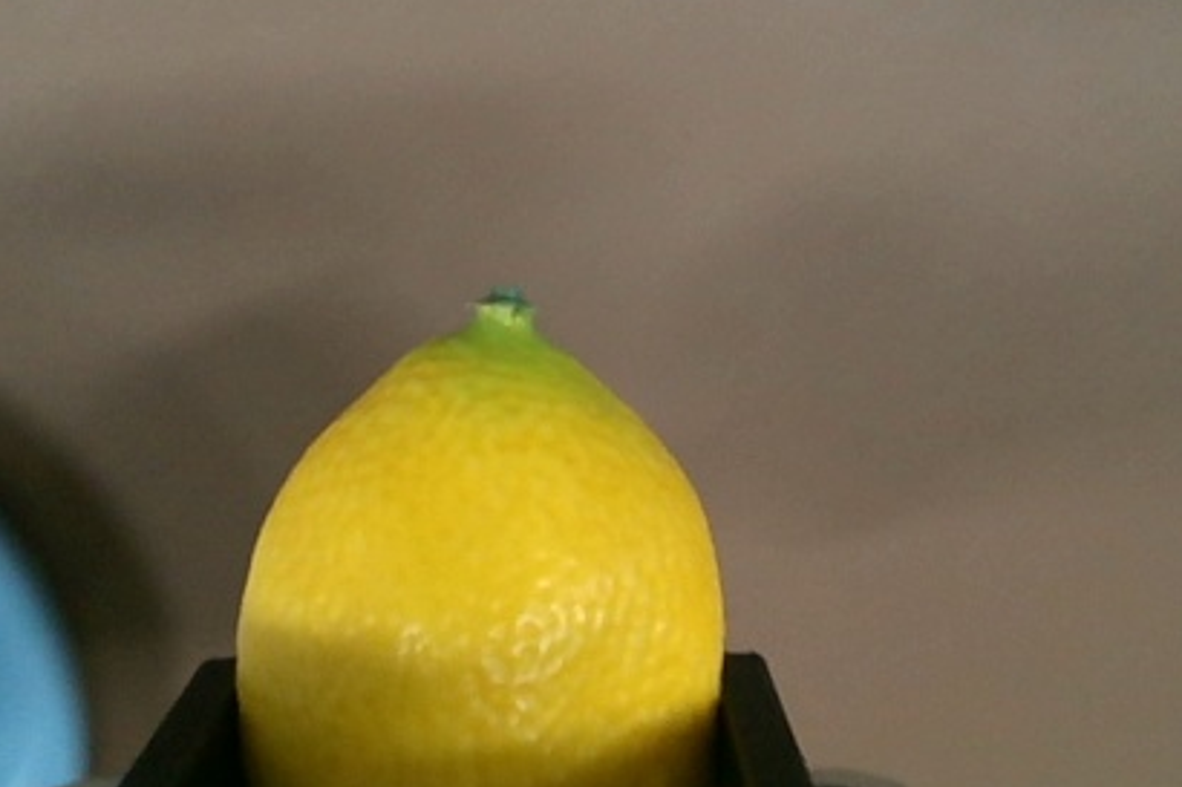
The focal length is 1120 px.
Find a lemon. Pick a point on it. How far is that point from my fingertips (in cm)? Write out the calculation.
Where the fingertips would meet: at (484, 696), depth ≈ 16.4 cm
Lemon: at (482, 618), depth ≈ 12.6 cm
Forward = object depth − fingertip depth = 12.6 − 16.4 = -3.8 cm
Right of the fingertips ≈ 0.2 cm
Down from the fingertips ≈ -2.3 cm
Distance = √(forward² + right² + down²) = √((-3.8)² + 0.2² + (-2.3)²) = 4.4 cm
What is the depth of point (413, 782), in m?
0.125
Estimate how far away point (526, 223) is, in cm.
25.6
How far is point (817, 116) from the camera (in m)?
0.248
